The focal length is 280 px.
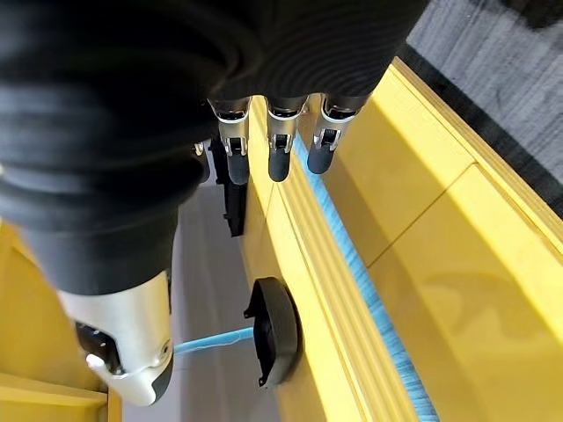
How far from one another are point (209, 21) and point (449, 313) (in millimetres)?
683

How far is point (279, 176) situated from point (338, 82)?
0.10m

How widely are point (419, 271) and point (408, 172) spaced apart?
22.5 cm

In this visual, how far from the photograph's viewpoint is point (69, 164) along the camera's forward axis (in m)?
0.05

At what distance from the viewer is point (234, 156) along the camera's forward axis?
16.4 cm

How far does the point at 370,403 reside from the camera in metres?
0.23

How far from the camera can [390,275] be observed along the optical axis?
2.471ft

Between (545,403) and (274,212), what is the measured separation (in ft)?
1.64

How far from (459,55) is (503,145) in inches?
9.84

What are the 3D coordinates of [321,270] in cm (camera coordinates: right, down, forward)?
(5.5, 4.7, 29.1)

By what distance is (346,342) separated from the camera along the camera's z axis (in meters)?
0.25

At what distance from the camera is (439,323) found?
0.61m

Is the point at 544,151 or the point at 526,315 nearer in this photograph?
the point at 526,315

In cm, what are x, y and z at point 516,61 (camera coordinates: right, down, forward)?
(50.0, -33.1, 55.8)

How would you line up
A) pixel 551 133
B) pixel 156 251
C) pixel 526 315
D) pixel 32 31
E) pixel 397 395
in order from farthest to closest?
pixel 551 133, pixel 526 315, pixel 397 395, pixel 156 251, pixel 32 31

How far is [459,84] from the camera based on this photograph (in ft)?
2.27

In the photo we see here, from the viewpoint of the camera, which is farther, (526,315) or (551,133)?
(551,133)

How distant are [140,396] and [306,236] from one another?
9.72 inches

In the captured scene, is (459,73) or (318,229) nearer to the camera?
(318,229)

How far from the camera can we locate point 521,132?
57.4 cm

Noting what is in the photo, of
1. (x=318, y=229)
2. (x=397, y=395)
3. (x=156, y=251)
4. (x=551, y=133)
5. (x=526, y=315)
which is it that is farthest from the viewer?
(x=551, y=133)

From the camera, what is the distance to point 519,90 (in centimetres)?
56.4

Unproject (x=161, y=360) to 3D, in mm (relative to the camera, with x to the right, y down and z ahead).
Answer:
(-31, 39, 82)
